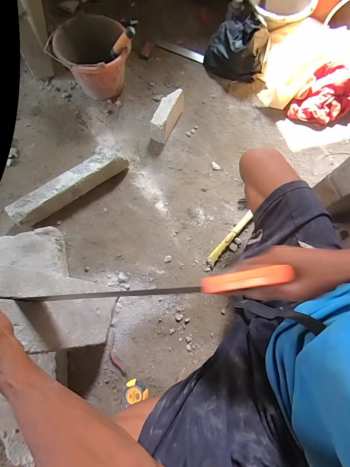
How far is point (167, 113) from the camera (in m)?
0.80
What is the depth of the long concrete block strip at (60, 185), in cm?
73.9
